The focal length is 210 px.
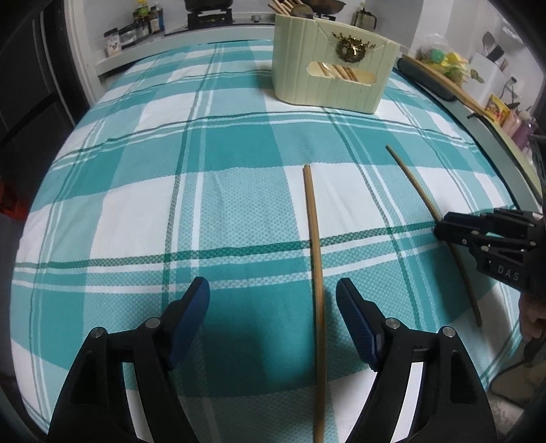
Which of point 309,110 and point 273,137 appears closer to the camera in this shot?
point 273,137

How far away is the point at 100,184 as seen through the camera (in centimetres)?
16.4

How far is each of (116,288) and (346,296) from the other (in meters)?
0.152

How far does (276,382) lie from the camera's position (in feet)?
0.325

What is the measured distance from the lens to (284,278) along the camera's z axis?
13.3 cm

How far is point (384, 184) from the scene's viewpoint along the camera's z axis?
0.602 ft

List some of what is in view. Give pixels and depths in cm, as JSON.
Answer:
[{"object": "single cream utensil holder", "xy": [332, 79], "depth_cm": 21.3}]

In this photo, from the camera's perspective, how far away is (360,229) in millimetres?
155

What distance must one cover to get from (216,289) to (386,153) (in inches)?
8.89

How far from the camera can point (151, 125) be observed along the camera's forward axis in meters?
0.213

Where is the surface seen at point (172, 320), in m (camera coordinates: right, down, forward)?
(-0.042, 0.040, 0.075)

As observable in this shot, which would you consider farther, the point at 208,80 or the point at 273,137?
the point at 208,80

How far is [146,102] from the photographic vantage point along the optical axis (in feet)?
0.813

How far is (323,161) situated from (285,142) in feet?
0.140

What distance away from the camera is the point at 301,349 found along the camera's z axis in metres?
0.110

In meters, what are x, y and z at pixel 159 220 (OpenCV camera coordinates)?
(-0.087, -0.004, 0.148)

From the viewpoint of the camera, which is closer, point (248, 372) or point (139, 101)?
point (248, 372)

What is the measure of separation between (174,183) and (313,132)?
15.3 cm
